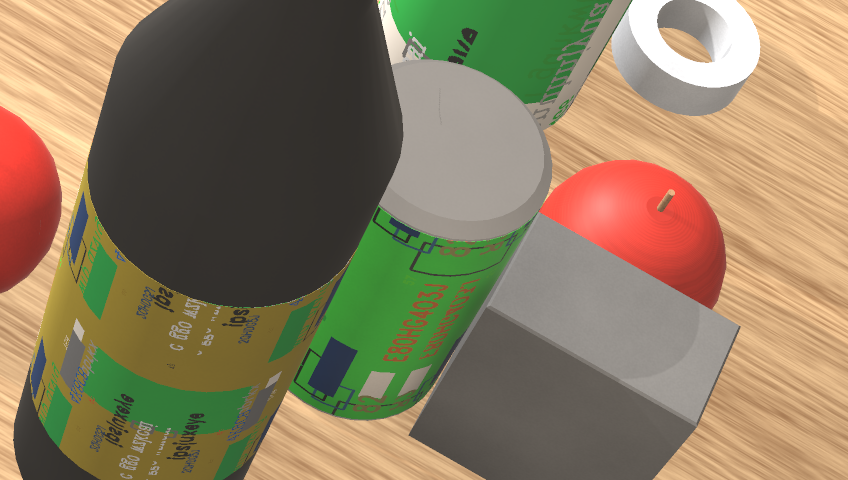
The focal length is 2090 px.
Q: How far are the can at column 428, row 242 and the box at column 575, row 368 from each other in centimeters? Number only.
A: 6.7
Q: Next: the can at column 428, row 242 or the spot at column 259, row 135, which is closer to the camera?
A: spot at column 259, row 135
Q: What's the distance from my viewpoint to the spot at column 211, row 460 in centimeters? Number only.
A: 61.5
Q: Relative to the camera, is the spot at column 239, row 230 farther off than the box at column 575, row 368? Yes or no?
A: no
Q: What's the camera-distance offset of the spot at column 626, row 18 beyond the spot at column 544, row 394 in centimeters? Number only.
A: 16.2
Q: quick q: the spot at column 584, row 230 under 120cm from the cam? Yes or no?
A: yes
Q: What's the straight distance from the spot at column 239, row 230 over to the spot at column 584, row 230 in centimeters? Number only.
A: 22.2
